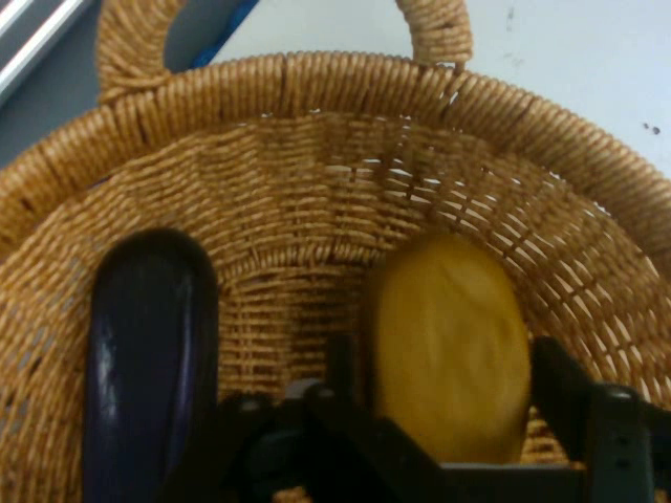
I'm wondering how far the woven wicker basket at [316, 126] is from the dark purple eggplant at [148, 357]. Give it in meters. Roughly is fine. The distance is about 0.09 m.
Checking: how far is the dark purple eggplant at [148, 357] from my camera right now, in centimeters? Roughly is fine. The camera is 20 cm from the dark purple eggplant at [148, 357].
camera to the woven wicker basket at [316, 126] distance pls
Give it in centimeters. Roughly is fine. Roughly 22 cm.
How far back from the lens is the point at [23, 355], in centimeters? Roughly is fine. Depth: 22 cm.
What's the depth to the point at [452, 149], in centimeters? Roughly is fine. 22 cm, roughly.
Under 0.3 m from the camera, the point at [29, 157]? Yes
